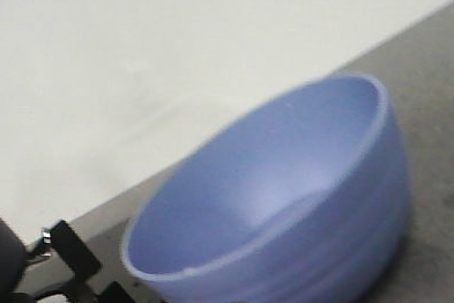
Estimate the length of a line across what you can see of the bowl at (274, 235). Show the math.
Physical size: about 12.1 cm
Edge pixels: (168, 300), (401, 136)
Size in pixels = sqrt((401 - 168)^2 + (300 - 136)^2) = 285 px
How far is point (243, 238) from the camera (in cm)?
33.5
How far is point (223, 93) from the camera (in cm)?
57.7
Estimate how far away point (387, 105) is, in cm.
23.1
